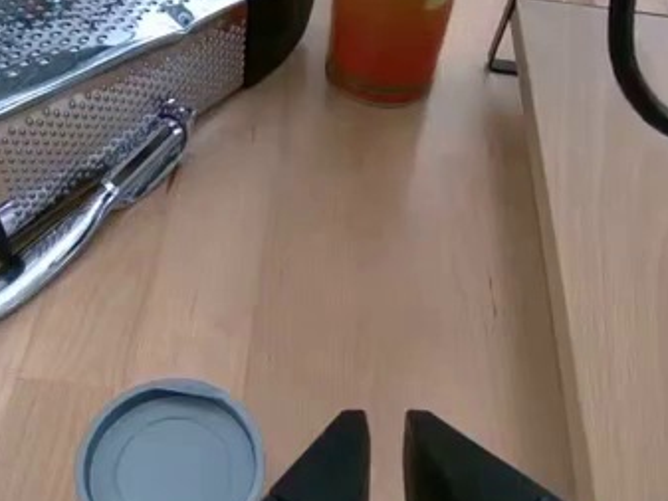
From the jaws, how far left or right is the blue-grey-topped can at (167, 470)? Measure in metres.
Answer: 0.066 metres left
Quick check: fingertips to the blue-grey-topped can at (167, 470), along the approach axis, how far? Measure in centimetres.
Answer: approx. 10.3 centimetres
